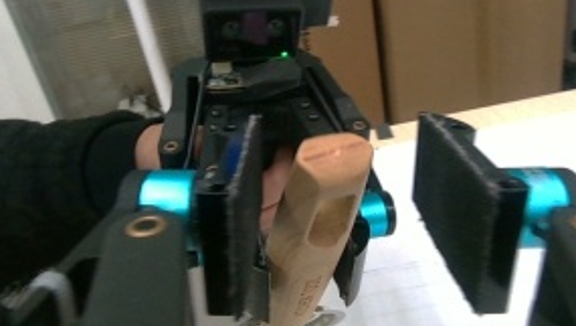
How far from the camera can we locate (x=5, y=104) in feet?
7.03

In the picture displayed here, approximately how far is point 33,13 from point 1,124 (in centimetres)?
200.4

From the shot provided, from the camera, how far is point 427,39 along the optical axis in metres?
1.71

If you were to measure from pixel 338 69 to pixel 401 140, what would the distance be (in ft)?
4.13

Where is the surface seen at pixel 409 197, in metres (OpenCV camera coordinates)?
(0.118, 0.033, 0.430)

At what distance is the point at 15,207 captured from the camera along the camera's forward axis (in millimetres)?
333

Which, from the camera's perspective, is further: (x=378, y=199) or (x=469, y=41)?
(x=469, y=41)

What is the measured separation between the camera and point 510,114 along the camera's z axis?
0.56 m

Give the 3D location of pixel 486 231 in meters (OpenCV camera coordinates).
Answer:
(0.034, 0.012, 0.076)

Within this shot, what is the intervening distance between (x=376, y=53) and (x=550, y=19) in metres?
0.73

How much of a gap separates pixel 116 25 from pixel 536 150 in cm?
205.6

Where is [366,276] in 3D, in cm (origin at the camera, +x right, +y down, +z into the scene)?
(6.1, 8.7, 34.7)

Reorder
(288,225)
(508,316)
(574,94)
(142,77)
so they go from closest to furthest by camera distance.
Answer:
(288,225), (508,316), (574,94), (142,77)

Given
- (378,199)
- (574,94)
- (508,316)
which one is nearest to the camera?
(378,199)

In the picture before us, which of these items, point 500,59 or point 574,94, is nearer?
point 574,94

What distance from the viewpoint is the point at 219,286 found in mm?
77

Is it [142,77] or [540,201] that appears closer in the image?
[540,201]

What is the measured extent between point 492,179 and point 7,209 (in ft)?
1.18

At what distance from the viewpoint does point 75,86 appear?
2.18 m

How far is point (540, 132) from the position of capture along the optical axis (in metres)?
0.49

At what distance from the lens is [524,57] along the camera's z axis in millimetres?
1795

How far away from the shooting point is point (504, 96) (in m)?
1.86

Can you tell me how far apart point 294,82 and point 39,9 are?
7.379ft
